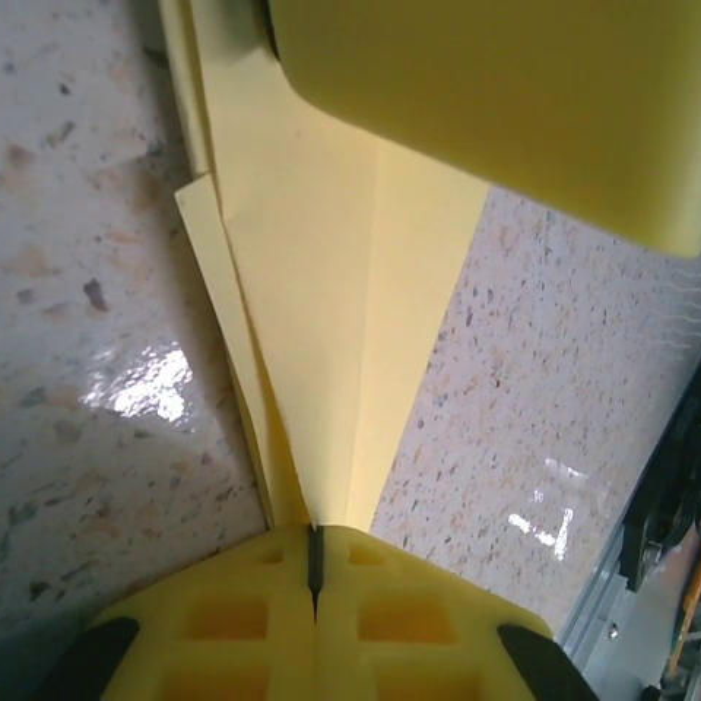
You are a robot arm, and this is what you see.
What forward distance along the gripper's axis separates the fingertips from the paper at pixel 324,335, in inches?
0.4 in
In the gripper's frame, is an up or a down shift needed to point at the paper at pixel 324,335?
up
